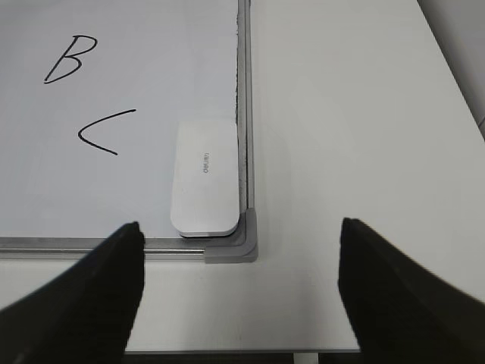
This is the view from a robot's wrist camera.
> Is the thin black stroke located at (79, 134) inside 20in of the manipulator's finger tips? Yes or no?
Yes.
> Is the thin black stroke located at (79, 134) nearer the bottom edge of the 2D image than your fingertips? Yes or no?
No.
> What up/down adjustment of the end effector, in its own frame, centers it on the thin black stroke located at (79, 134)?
2.5in down.
